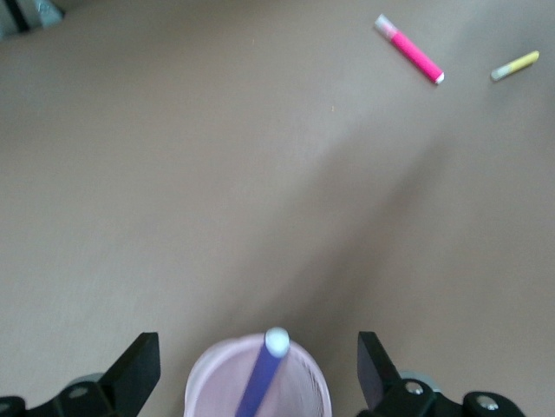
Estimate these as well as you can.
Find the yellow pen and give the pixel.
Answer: <514, 65>
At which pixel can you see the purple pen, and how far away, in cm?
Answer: <259, 383>, 21.2cm
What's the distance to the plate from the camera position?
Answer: not found
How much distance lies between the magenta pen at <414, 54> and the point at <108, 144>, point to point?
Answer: 45.3cm
